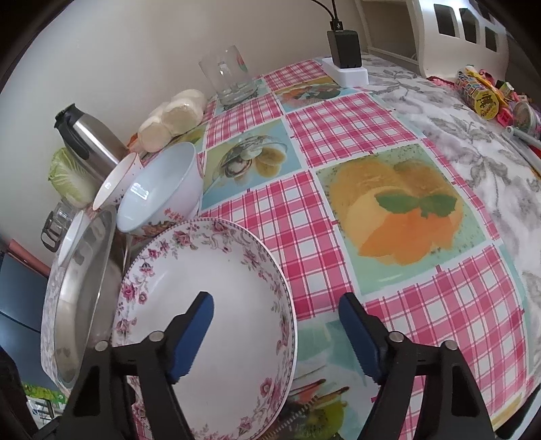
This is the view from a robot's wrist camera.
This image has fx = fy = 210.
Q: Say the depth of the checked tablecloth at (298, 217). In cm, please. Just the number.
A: 16.2
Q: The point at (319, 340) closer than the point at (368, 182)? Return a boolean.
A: true
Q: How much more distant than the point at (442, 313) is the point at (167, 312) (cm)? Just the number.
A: 6.4
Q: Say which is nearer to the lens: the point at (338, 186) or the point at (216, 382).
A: point at (216, 382)
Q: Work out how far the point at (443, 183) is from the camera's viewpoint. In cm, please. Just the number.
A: 12.7
